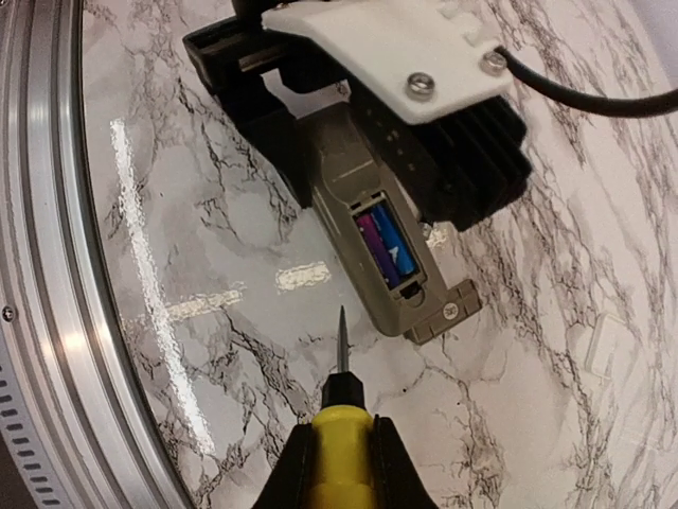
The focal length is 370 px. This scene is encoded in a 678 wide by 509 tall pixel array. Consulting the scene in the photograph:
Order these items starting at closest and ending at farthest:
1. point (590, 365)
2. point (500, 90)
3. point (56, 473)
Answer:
point (500, 90) → point (56, 473) → point (590, 365)

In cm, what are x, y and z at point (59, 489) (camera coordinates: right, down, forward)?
(-19.5, 17.0, 17.3)

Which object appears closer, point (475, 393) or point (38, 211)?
point (38, 211)

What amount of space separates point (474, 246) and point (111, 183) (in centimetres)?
24.5

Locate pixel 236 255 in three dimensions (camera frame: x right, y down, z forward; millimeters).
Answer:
(-56, 2, 213)

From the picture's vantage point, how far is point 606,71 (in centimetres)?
29.7

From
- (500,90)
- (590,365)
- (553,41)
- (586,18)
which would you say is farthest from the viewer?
(586,18)

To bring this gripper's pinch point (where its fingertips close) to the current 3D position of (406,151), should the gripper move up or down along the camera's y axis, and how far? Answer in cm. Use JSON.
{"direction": "up", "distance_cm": 7.6}

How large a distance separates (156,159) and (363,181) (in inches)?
5.09

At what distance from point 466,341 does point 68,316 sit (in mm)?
266

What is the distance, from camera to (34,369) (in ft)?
0.587

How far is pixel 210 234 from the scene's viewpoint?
210 millimetres

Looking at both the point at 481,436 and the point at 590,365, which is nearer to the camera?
the point at 481,436

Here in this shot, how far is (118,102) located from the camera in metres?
0.203

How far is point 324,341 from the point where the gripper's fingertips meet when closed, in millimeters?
125

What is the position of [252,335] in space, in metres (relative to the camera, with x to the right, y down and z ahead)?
(-0.047, 0.050, 0.211)

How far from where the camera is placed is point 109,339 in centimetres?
19.3

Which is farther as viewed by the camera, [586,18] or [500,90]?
[586,18]

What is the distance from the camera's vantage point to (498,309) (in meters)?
0.244

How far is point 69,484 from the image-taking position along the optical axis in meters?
0.175

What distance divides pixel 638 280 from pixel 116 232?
17.95 inches

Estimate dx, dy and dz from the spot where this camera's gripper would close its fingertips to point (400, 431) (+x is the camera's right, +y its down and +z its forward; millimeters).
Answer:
(45, 69, 130)

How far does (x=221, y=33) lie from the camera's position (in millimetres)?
123

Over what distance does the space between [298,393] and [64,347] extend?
155 millimetres

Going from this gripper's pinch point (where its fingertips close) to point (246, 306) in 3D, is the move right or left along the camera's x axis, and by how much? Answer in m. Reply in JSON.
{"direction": "left", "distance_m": 0.052}

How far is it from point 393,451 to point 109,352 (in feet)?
0.631

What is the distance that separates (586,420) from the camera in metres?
0.258
